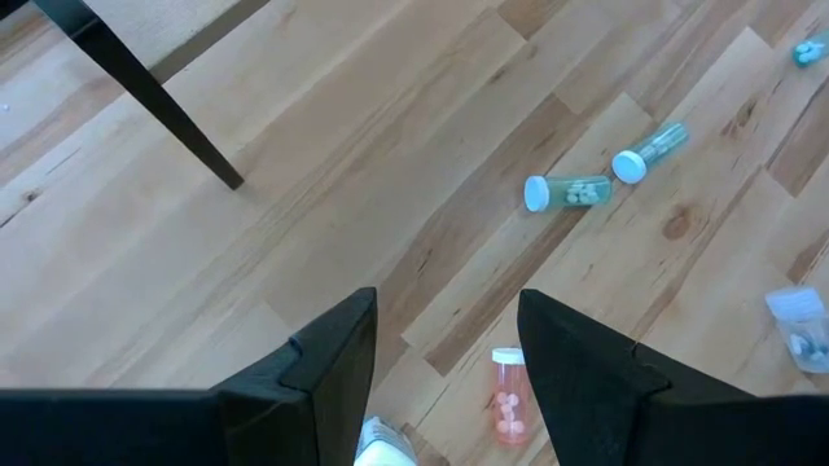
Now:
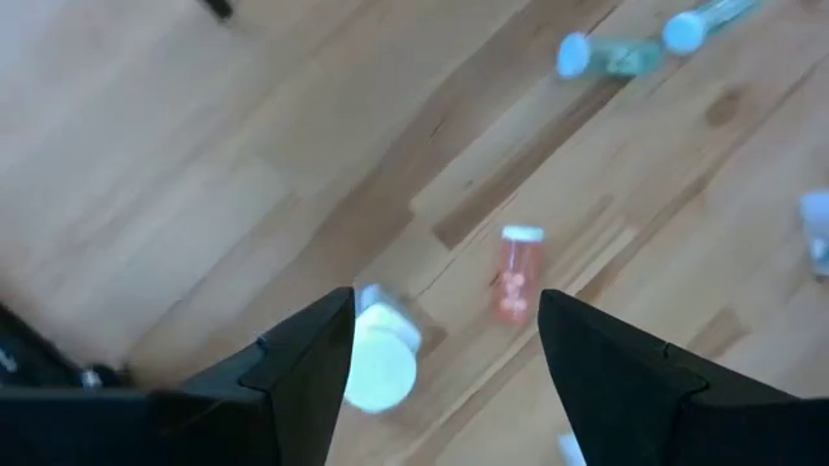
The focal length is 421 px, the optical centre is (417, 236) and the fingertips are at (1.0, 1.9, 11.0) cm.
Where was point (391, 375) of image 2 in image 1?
out of view
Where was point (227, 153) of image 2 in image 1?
[235, 299]
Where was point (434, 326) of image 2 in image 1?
[436, 455]
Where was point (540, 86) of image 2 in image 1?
[512, 220]
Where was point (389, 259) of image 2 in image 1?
[385, 391]
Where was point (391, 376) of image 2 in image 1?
out of view
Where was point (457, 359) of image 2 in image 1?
out of view
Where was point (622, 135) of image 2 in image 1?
[591, 254]
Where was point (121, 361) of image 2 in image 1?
out of view
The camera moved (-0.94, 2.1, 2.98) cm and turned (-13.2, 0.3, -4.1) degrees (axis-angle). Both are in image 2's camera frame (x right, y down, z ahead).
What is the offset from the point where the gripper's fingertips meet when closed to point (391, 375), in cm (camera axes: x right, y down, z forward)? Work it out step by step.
Match in image 1: out of view, so can't triangulate
Estimated depth ≈ 20.1 cm
Right of the camera = (x − centre x) × depth / focal length = (391 − 417) × 20.1 / 421 = -1.2 cm
Down from the camera = (y − centre y) × depth / focal length = (375 − 236) × 20.1 / 421 = 6.6 cm
Offset = (right, down, depth) − fingertips = (-1.2, 6.6, 20.1) − (1.0, 1.9, 11.0) = (-2.2, 4.7, 9.1) cm
Would closing now pinch that exact spot? no
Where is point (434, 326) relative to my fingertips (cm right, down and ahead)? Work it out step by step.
Match in image 1: (436, 455)
Lens distortion: small, but there's too little parallax to triangulate reliably
Estimated depth ≈ 28.8 cm
Right of the camera = (x − centre x) × depth / focal length = (434 − 417) × 28.8 / 421 = 1.2 cm
Down from the camera = (y − centre y) × depth / focal length = (326 − 236) × 28.8 / 421 = 6.2 cm
Offset = (right, down, depth) − fingertips = (1.2, 6.2, 28.8) − (1.0, 1.9, 11.0) = (0.2, 4.3, 17.8) cm
Would closing now pinch that exact spot? no
